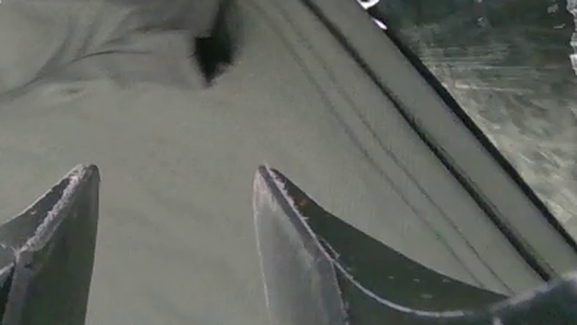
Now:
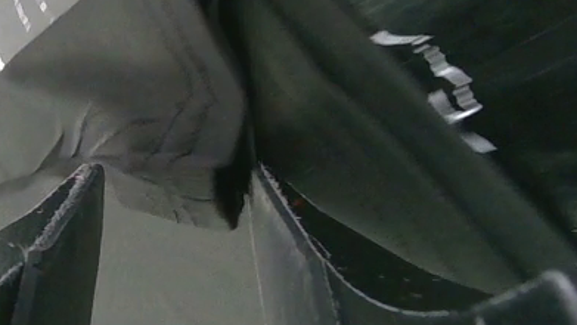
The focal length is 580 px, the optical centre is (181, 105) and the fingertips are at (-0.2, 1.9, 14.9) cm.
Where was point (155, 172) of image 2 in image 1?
[144, 63]
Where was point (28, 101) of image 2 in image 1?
[30, 16]
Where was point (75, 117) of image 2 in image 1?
[74, 27]
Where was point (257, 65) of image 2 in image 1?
out of view
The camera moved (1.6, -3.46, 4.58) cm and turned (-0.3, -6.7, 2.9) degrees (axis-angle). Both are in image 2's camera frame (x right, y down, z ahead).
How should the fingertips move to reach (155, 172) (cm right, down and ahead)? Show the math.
Same point in image 1: (144, 63)
Lens distortion: small
Corrected for the turn = (144, 63) rotated by (0.3, 6.7, -2.9) degrees = (210, 60)
Shift in y = 60 - 172 = -112 px
Pixels from centre = 60 - 105 = -45 px
Depth = (focal length * move down - pixels from centre * move ahead) / shift = (580 * (-3.46) - (-45) * 4.58) / (-112) = (-2006.8 - (-206.1)) / (-112) = -1800.7 / (-112) = 16.1 cm
Right of the camera = (x - centre x) * depth / focal length = (155 - 181) * 16.1 / 580 = -0.7 cm
Down from the camera = (y - centre y) * depth / focal length = (172 - 105) * 16.1 / 580 = 1.9 cm
Offset = (right, down, depth) - fingertips = (-0.7, 1.9, 16.1) - (-0.2, 1.9, 14.9) = (-0.5, 0.0, 1.2) cm
Between the fingers? maybe
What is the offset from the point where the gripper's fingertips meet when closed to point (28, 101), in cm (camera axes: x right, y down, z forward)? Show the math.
Same point in image 1: (30, 16)
Lens distortion: small
Corrected for the turn = (30, 16) rotated by (0.3, 6.7, -2.9) degrees = (96, 21)
Shift in y = 21 - 101 = -80 px
Pixels from centre = 21 - 105 = -84 px
Depth = (focal length * move down - pixels from centre * move ahead) / shift = (580 * (-3.46) - (-84) * 4.58) / (-80) = (-2006.8 - (-384.72)) / (-80) = -1622.08 / (-80) = 20.3 cm
Right of the camera = (x - centre x) * depth / focal length = (28 - 181) * 20.3 / 580 = -5.4 cm
Down from the camera = (y - centre y) * depth / focal length = (101 - 105) * 20.3 / 580 = -0.1 cm
Offset = (right, down, depth) - fingertips = (-5.4, -0.1, 20.3) - (-0.2, 1.9, 14.9) = (-5.2, -2.0, 5.4) cm
Between the fingers? no
